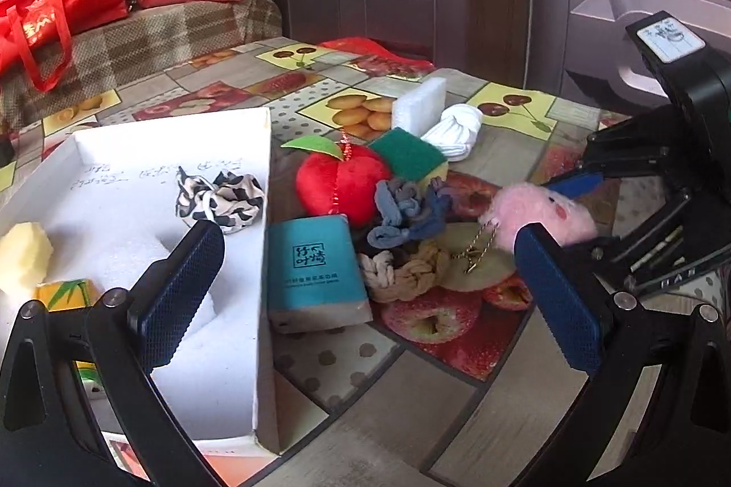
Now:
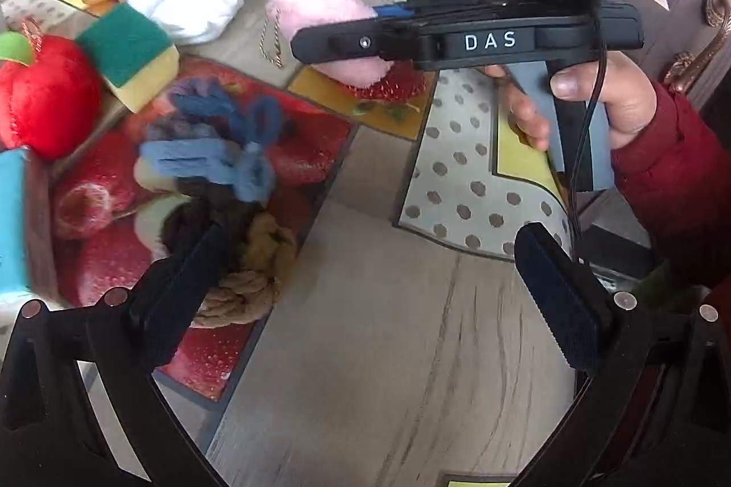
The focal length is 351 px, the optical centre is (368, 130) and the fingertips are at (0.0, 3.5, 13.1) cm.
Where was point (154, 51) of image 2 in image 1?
[434, 163]
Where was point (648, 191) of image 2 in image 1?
out of view
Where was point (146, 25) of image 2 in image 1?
[424, 145]
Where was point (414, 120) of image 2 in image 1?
[607, 211]
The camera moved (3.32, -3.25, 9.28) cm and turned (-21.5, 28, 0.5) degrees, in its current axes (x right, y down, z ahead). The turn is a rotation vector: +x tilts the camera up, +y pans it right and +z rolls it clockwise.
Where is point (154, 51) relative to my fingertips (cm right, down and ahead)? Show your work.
Match in image 1: (434, 163)
Lens distortion: too large to triangulate
Depth ≈ 15.5 cm
Right of the camera ≈ -11.1 cm
Down from the camera ≈ -4.1 cm
From the fingertips = (right, down, depth) − fingertips = (-11.1, -4.1, 15.5) − (0.0, 3.5, 13.1) = (-11.1, -7.6, 2.4) cm
If I closed now, would that point be between the fingertips? no
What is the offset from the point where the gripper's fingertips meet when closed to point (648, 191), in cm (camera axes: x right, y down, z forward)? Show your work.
Match in image 1: out of view, so can't triangulate
Depth ≈ 19.6 cm
Right of the camera ≈ 20.8 cm
Down from the camera ≈ 4.5 cm
From the fingertips = (right, down, depth) − fingertips = (20.8, 4.5, 19.6) − (0.0, 3.5, 13.1) = (20.8, 1.0, 6.5) cm
If I closed now, would that point be between the fingertips? no
